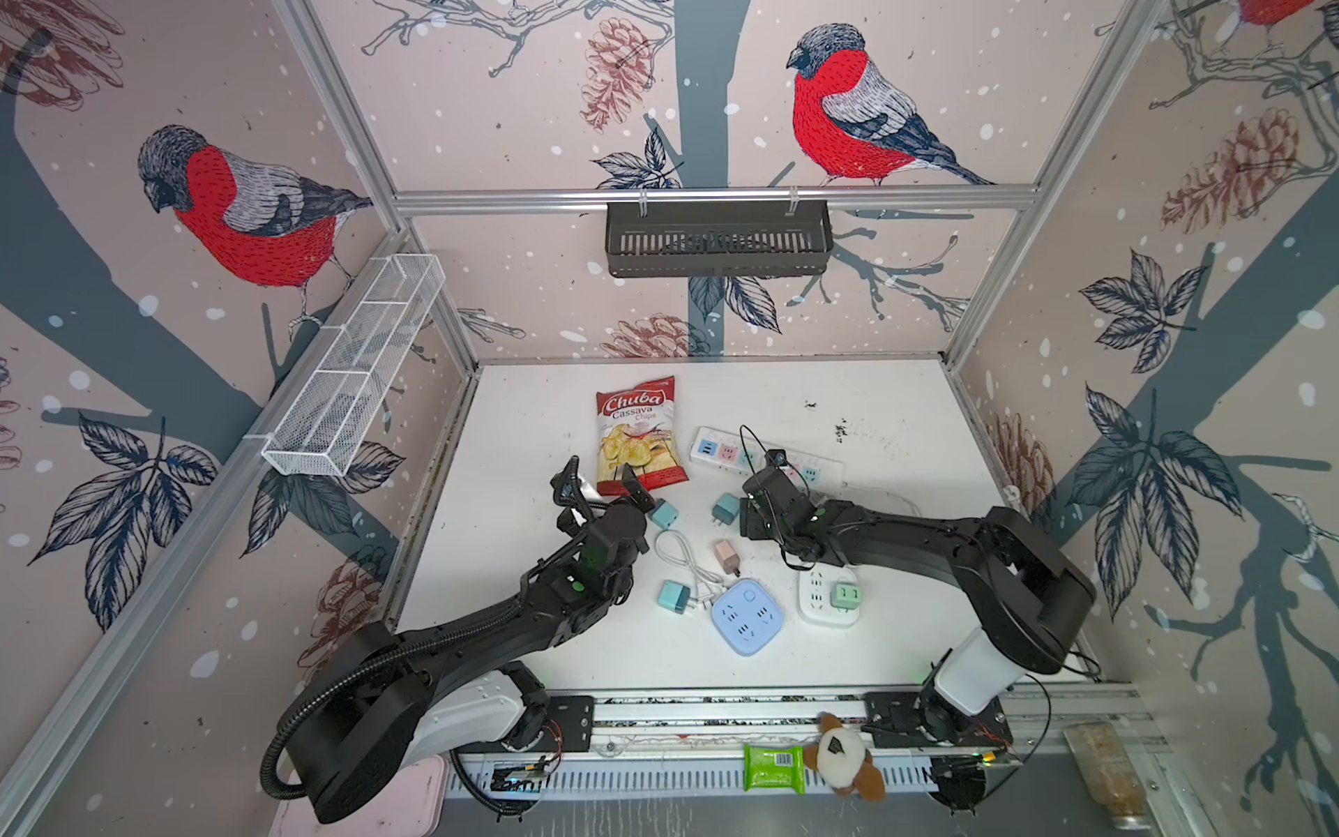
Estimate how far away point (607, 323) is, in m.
1.207
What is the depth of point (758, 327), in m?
1.222
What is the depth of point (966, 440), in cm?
108.6
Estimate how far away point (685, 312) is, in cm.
117.3
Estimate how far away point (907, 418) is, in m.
1.116
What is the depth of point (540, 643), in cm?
57.2
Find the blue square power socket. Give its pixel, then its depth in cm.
(747, 614), 82.6 cm
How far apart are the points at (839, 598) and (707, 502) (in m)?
0.292
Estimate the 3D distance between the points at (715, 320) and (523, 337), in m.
0.467
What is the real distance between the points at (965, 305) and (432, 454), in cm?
125.1
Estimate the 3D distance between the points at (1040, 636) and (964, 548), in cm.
8.9
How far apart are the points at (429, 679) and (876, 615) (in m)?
0.692
